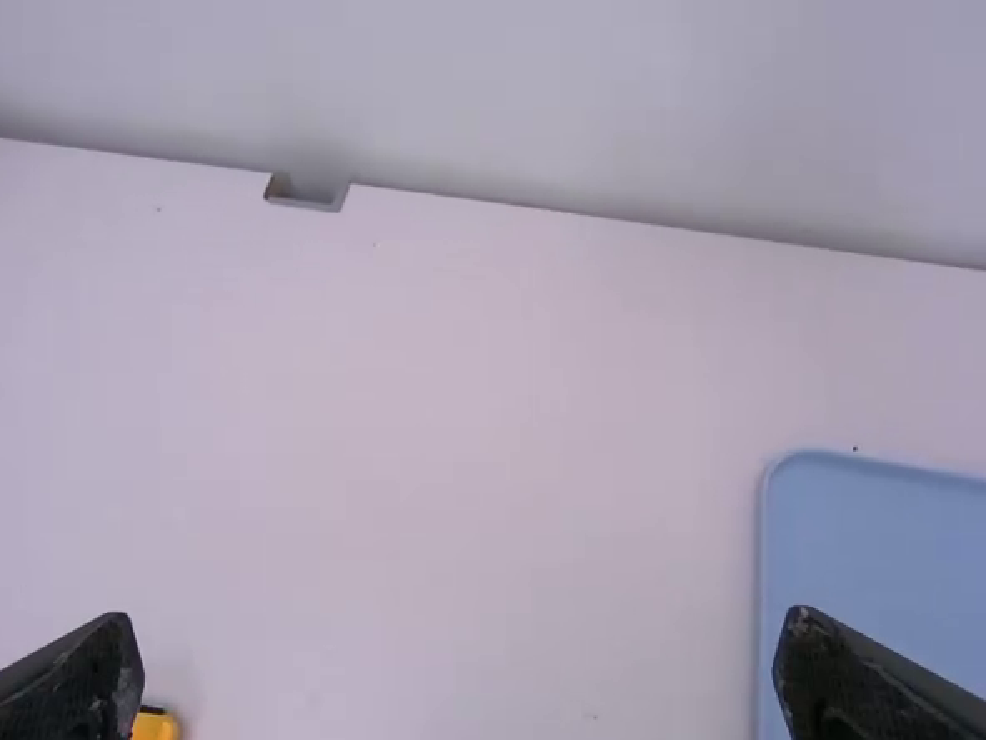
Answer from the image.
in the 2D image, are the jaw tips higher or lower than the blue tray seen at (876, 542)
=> In the 2D image, the jaw tips appear lower than the blue tray seen at (876, 542).
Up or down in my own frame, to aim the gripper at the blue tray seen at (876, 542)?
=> The gripper should go down.
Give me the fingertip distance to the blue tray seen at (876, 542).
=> That's about 38.2 centimeters.
